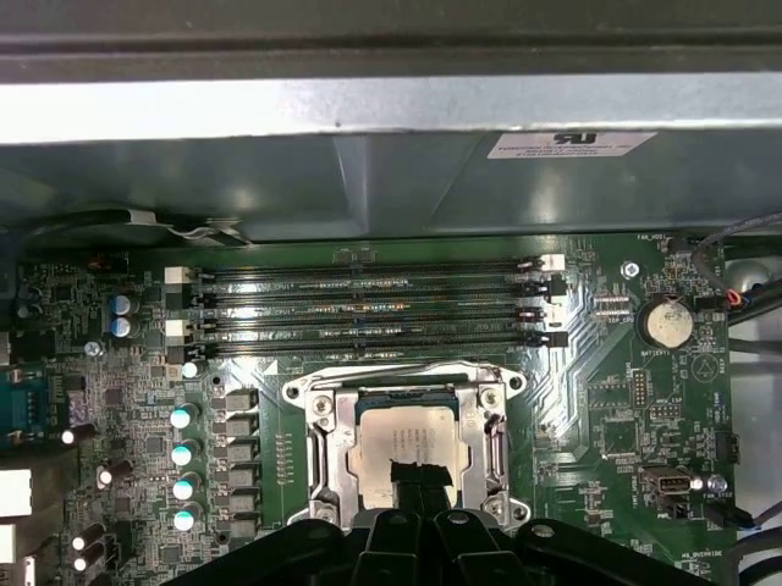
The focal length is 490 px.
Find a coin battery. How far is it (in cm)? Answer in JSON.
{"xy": [666, 325], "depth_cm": 20.7}
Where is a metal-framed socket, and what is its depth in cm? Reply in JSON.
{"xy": [320, 447], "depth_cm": 20.2}
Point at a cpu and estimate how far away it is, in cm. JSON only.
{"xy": [408, 436], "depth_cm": 20.0}
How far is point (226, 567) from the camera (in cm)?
9.4
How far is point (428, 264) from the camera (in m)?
0.208
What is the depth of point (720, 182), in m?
0.135
